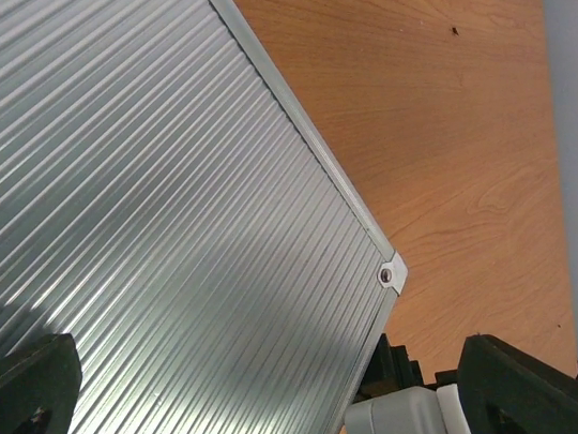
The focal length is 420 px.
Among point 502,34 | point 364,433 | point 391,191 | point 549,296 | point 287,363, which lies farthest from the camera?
point 549,296

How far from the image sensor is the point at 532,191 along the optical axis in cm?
53.9

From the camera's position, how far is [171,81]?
12.0 centimetres

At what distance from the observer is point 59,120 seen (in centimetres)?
9.8

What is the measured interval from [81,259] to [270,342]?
65 millimetres

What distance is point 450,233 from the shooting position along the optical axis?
0.370 m

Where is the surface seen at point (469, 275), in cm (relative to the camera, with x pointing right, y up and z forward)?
(16.6, -5.4, 39.6)

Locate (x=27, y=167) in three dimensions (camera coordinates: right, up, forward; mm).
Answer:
(-61, 11, 93)

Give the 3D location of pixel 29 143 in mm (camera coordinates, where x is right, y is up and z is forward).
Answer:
(-60, 17, 93)

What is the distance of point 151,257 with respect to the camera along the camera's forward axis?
4.40 inches

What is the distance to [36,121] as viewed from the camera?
9.4 cm

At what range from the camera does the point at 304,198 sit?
0.504ft

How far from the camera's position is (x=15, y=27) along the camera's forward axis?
0.092 meters

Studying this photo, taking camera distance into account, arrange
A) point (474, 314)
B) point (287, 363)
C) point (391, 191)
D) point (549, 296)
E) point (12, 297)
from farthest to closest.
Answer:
point (549, 296) > point (474, 314) > point (391, 191) > point (287, 363) > point (12, 297)

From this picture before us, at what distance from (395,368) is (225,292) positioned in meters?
0.096

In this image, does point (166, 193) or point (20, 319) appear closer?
point (20, 319)

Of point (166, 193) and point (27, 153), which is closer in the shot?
point (27, 153)

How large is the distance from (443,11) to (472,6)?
0.070 metres

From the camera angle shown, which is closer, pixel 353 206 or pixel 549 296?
pixel 353 206

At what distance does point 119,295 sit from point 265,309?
0.048 metres

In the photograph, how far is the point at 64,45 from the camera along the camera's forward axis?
10.0 centimetres

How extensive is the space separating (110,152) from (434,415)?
0.341 feet

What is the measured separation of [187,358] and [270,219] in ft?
0.168
